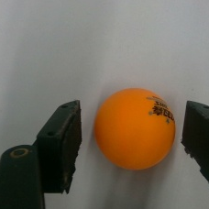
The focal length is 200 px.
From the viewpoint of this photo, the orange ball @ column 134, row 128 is 9 cm away.
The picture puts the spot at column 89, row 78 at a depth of 13 cm.
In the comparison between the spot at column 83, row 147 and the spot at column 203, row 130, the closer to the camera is the spot at column 203, row 130.
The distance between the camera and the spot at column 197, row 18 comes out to 12 cm.
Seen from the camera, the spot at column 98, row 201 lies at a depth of 13 cm.
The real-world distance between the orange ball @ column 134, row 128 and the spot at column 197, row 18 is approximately 9 cm.
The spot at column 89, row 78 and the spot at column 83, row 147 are 5 cm apart.
